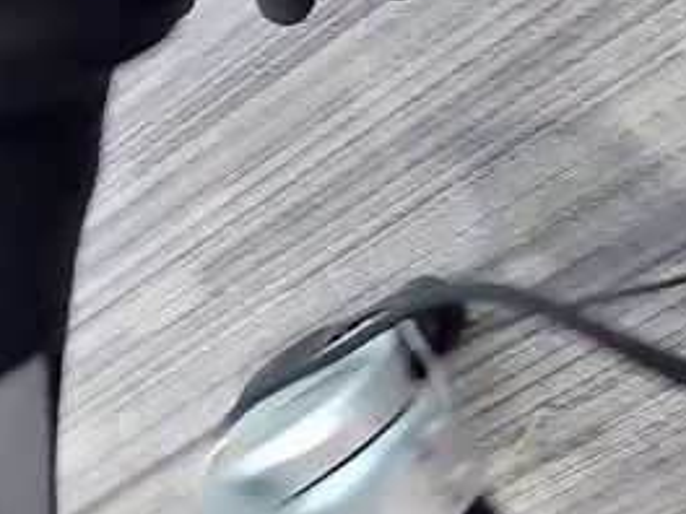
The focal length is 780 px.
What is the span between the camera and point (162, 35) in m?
0.07

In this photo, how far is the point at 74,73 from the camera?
61 mm

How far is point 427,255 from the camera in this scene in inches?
26.95

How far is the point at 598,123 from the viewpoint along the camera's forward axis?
2.119 feet

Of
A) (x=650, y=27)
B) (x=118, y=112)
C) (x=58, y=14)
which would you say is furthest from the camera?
(x=118, y=112)

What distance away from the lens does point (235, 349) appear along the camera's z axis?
0.73 m

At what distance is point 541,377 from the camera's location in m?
0.67

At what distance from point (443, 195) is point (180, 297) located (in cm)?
25.9

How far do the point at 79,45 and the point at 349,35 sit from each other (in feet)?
2.12

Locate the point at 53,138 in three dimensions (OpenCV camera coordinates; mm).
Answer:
(-25, -10, 65)

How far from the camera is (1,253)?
0.222 feet

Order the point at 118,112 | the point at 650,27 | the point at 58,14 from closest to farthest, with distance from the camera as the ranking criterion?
1. the point at 58,14
2. the point at 650,27
3. the point at 118,112

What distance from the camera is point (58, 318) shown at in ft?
0.26

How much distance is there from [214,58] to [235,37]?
2.8 cm

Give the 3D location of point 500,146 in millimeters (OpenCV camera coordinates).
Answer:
(132, -94, 664)

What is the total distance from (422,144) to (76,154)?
2.038 feet

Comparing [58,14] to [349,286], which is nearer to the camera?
[58,14]

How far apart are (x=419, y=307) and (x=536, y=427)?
0.13 m

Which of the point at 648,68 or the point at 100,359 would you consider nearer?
the point at 648,68

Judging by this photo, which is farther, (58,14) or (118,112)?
(118,112)

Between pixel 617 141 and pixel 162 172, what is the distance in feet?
1.32

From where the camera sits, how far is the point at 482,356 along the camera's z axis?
68.0 cm

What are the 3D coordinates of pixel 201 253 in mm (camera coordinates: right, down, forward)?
(-132, -5, 728)
